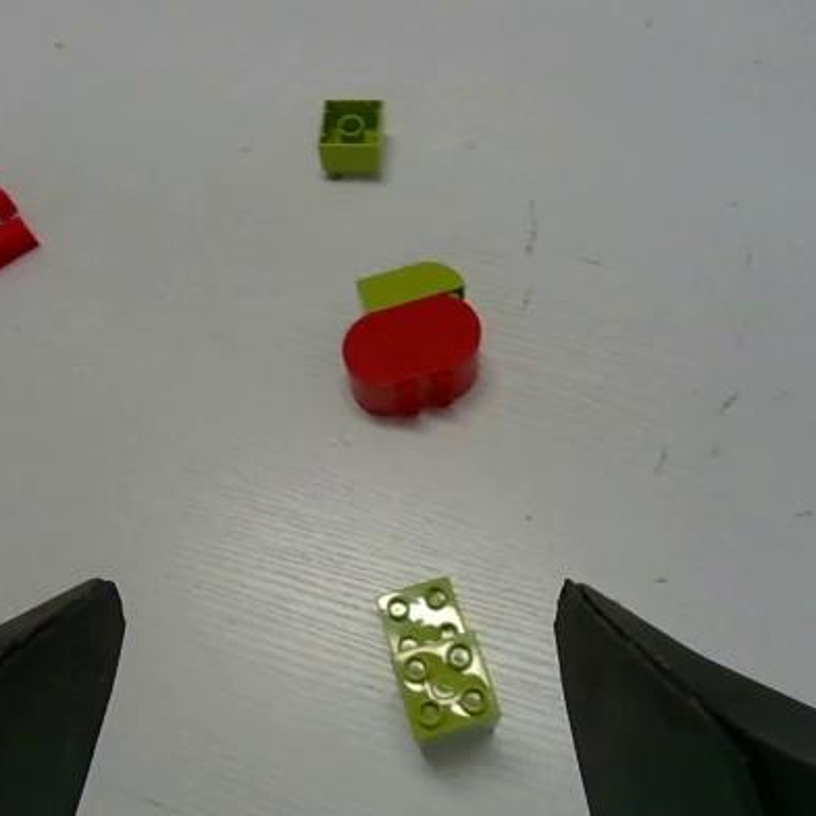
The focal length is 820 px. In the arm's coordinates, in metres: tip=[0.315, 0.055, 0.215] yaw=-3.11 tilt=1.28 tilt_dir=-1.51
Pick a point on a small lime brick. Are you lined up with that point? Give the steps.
Small lime brick: pixel (352, 134)
Where the gripper would land if lowered straight down: (400, 739)
Error right in the picture ≈ -0.022 m
Error up in the picture ≈ 0.300 m
Picture right, in the arm's axes = (cos(yaw), sin(yaw)) = (cos(-3.11), sin(-3.11)) = (-1.000, -0.032)
Picture up, in the arm's axes = (-sin(yaw), cos(yaw)) = (0.032, -1.000)
Move = error right × picture right + error up × picture up = -0.022 × (-1.000, -0.032) + 0.300 × (0.032, -1.000) = (0.032, -0.299) m
New position = tip + move = (0.315, 0.055) + (0.032, -0.299) = (0.347, -0.244) m
Length of the move = √(0.032² + (-0.299)²) = 0.301 m
Lined up (within 0.02 m)? 0.301 ≥ 0.02, so no
